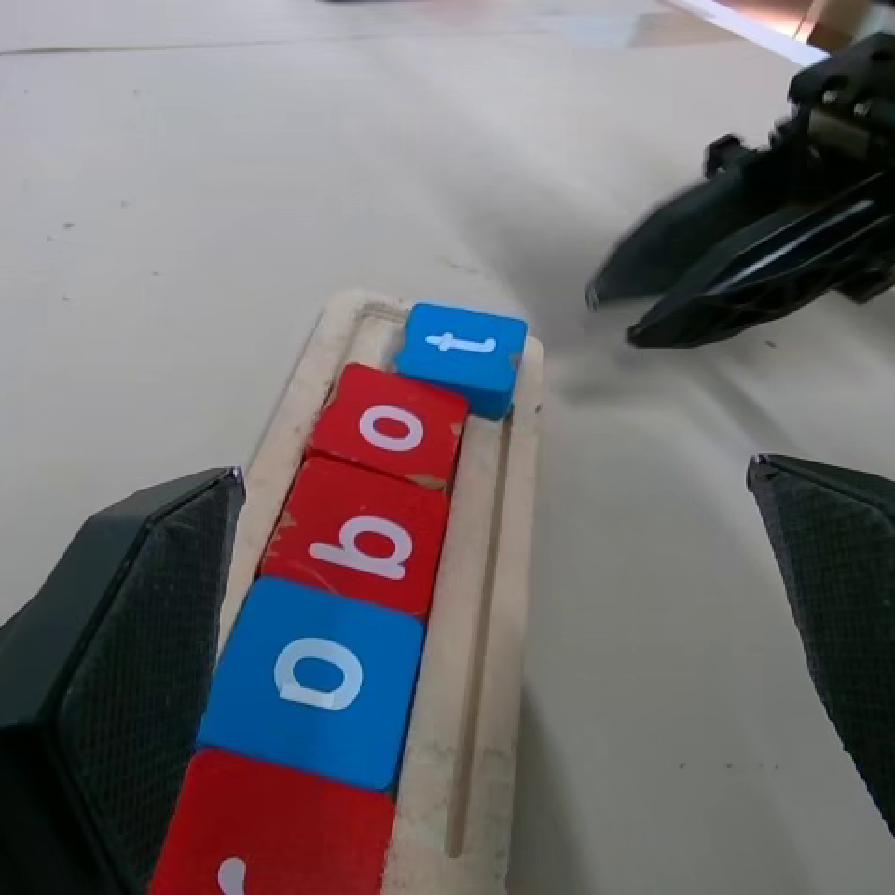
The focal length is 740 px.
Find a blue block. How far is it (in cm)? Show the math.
Location: (312, 690)
Opposite edges: (294, 767), (338, 597)
Span in pixels = √((338 - 294)² + (767 - 597)²) = 176 px
Physical span ≈ 3.0 cm
Distance = focal length × physical span / span in pixels = 740 × 3.0 / 176 = 12.6 cm
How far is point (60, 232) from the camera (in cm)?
20.3
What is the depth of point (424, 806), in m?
0.117
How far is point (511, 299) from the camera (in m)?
0.229
